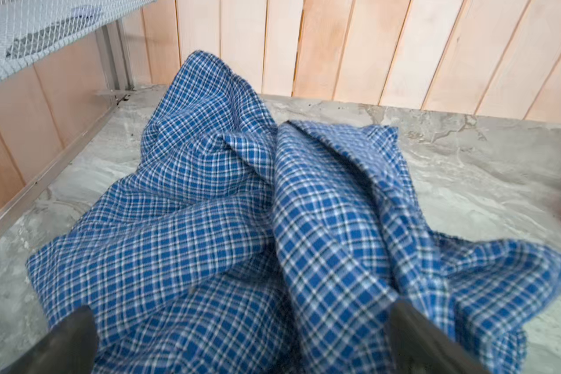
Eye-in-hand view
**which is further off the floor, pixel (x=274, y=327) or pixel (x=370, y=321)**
pixel (x=370, y=321)

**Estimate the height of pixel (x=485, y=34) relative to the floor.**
95 millimetres

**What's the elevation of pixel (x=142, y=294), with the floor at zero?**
70 millimetres

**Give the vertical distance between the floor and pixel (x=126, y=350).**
60 millimetres

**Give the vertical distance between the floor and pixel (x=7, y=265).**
0 millimetres

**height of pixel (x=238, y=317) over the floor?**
65 millimetres

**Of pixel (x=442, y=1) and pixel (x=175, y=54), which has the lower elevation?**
pixel (x=175, y=54)

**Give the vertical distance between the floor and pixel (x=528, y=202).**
0 millimetres

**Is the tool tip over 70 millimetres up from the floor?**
yes

